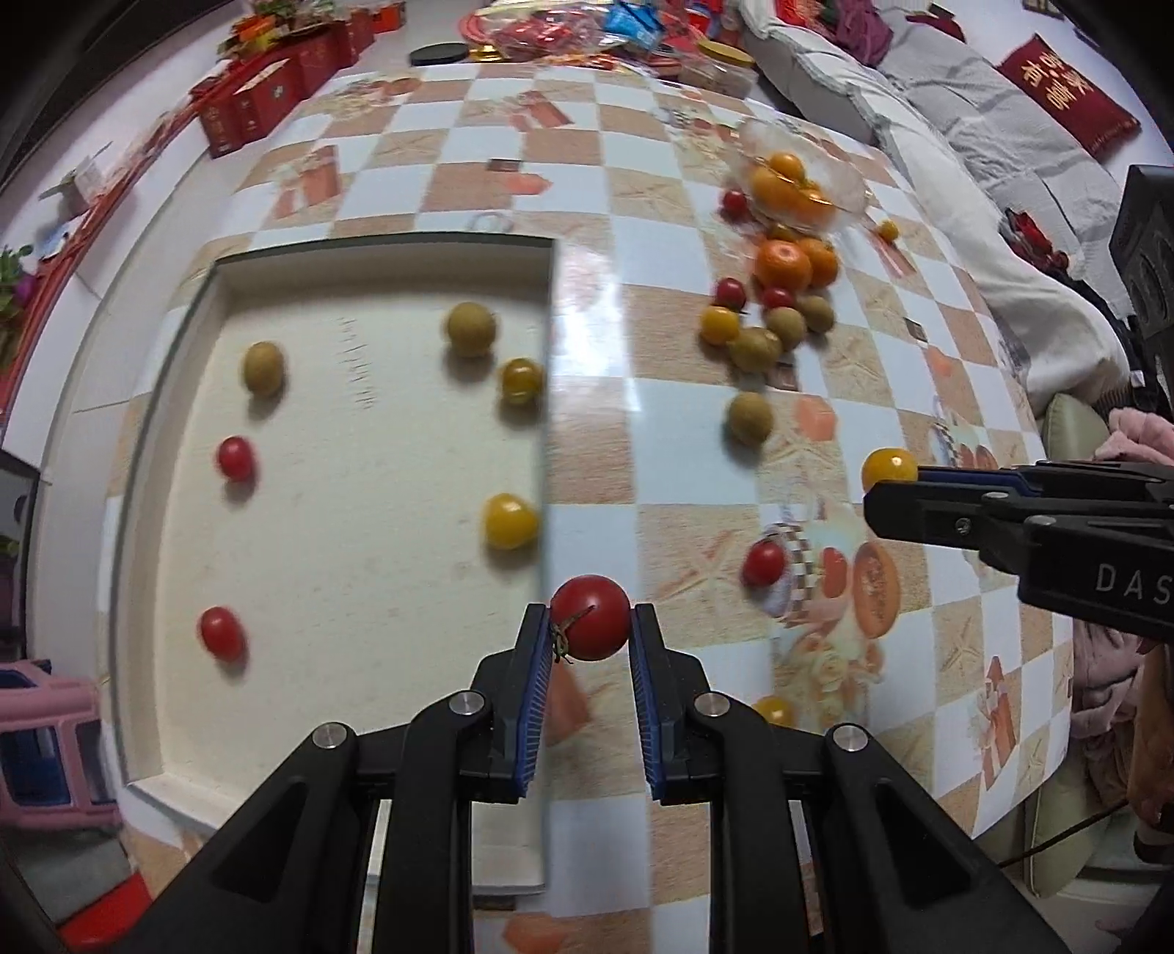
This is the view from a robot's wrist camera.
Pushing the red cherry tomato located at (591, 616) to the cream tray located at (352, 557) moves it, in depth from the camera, farther
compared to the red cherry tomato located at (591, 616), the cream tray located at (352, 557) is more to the left in this shot.
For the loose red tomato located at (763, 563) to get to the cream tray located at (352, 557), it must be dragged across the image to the left.
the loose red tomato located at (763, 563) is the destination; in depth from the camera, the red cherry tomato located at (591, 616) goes farther
